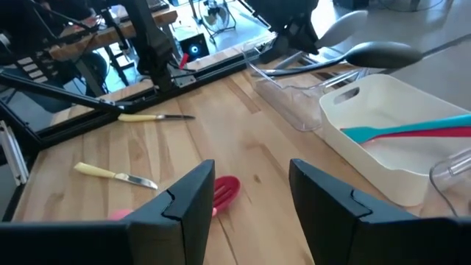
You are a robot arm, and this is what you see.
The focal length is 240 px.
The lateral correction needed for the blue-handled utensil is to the right.
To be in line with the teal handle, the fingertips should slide 28.1 cm right.
